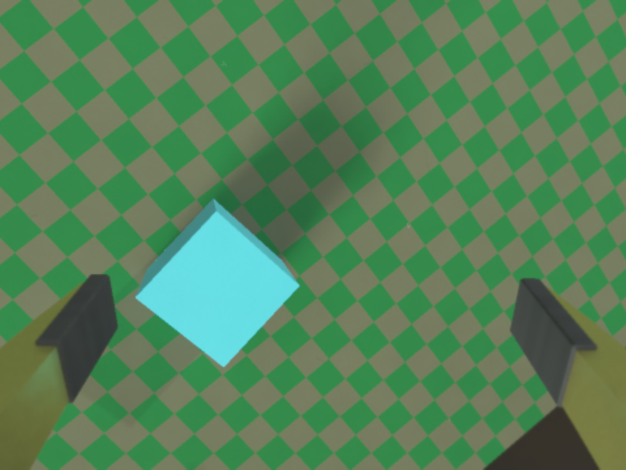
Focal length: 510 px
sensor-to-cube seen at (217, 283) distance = 154 millimeters
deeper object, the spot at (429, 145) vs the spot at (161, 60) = the spot at (429, 145)
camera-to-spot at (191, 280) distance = 152 millimeters
